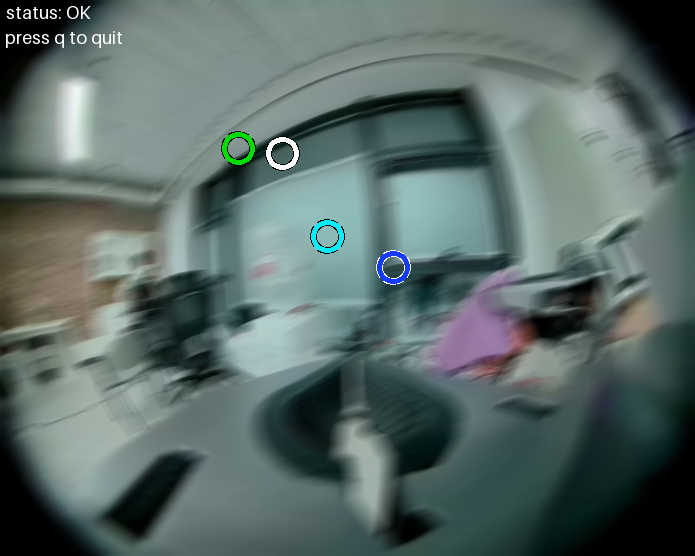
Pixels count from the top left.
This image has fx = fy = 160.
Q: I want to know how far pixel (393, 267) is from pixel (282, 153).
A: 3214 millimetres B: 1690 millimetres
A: B: 1690 millimetres
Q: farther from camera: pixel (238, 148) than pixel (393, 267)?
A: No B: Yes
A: B: Yes
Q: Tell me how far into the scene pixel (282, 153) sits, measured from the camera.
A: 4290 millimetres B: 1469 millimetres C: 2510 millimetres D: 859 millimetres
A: B: 1469 millimetres
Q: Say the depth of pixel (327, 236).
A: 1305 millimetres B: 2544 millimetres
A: A: 1305 millimetres
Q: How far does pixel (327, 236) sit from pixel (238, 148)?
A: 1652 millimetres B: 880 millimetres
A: A: 1652 millimetres
